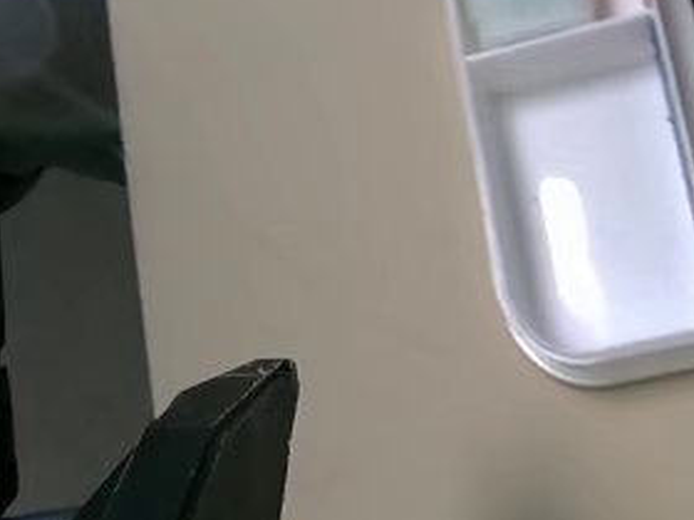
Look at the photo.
Of the surface at (395,290) and the surface at (219,464), which one is farther from the camera? Answer in a sentence. -> My answer is the surface at (395,290).
How far from the camera would you say the surface at (496,87) is? Answer in a sentence. -> The surface at (496,87) sits about 19 cm away.
Need to know if the surface at (467,18) is further from the camera than the surface at (45,248). Return a boolean. -> false
